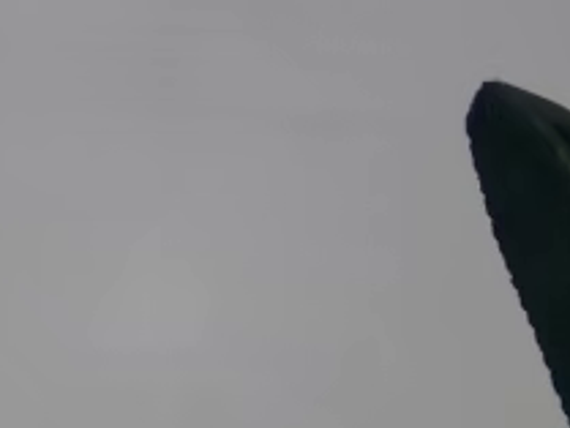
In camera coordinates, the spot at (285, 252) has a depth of 302 millimetres.
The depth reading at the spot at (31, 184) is 292 millimetres.
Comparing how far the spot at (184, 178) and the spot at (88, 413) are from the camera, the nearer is the spot at (88, 413).
